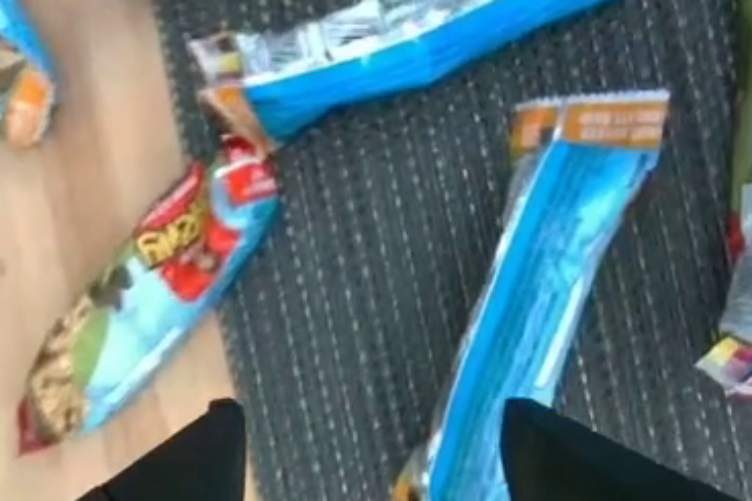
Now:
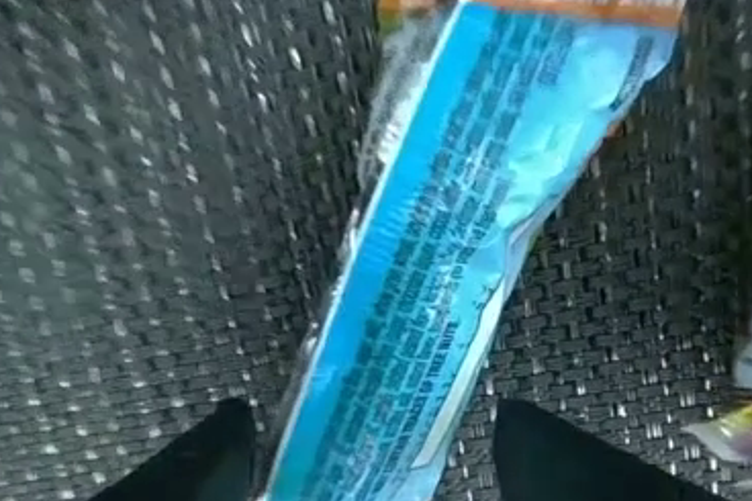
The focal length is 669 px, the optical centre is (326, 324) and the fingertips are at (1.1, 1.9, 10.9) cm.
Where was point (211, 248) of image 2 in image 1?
[413, 277]
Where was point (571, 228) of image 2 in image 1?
[623, 261]
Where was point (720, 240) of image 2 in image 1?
[709, 266]
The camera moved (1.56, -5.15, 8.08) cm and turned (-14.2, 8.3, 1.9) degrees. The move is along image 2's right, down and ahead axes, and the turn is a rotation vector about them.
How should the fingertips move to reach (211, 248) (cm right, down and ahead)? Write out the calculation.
Same point in image 1: (413, 277)
Lens distortion: small
Without the rotation = (413, 277) rotated by (14.2, -8.3, -1.9) degrees = (313, 103)
Disparity in y = 103 − 248 = -145 px
Pixels from centre = 103 − 324 = -221 px
Depth = (focal length × move down − pixels from centre × move ahead) ÷ disparity = (669 × (-5.15) − (-221) × 8.08) ÷ (-145) = (-3445.35 − (-1785.68)) ÷ (-145) = -1659.67 ÷ (-145) = 11.4 cm
Right of the camera = (x − centre x) × depth ÷ focal length = (211 − 326) × 11.4 ÷ 669 = -2.0 cm
Down from the camera = (y − centre y) × depth ÷ focal length = (248 − 324) × 11.4 ÷ 669 = -1.3 cm
From the fingertips = (right, down, depth) − fingertips = (-2.0, -1.3, 11.4) − (1.1, 1.9, 10.9) = (-3.1, -3.2, 0.5) cm
Between the fingers? no
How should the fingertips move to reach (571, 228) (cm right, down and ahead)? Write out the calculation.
Same point in image 1: (623, 261)
Lens distortion: small
Without the rotation = (623, 261) rotated by (14.2, -8.3, -1.9) degrees = (521, 85)
Disparity in y = 85 − 228 = -143 px
Pixels from centre = 85 − 324 = -239 px
Depth = (focal length × move down − pixels from centre × move ahead) ÷ disparity = (669 × (-5.15) − (-239) × 8.08) ÷ (-143) = (-3445.35 − (-1931.12)) ÷ (-143) = -1514.23 ÷ (-143) = 10.6 cm
Right of the camera = (x − centre x) × depth ÷ focal length = (571 − 326) × 10.6 ÷ 669 = 3.9 cm
Down from the camera = (y − centre y) × depth ÷ focal length = (228 − 324) × 10.6 ÷ 669 = -1.5 cm
From the fingertips = (right, down, depth) − fingertips = (3.9, -1.5, 10.6) − (1.1, 1.9, 10.9) = (2.8, -3.4, -0.3) cm
Between the fingers? no
